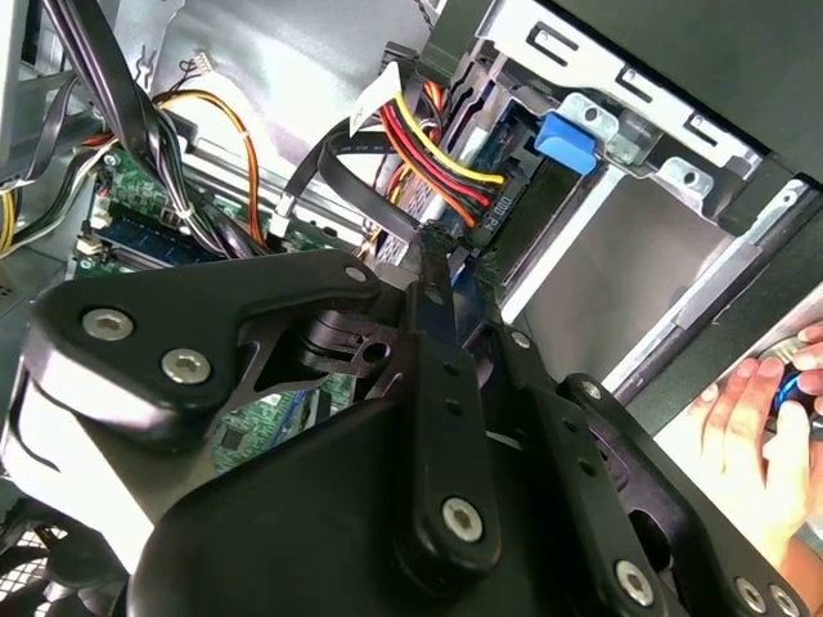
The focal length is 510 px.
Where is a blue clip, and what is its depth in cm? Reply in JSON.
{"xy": [567, 139], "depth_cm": 13.5}
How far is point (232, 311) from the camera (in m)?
0.08
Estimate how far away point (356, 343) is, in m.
0.11
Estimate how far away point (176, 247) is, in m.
0.29
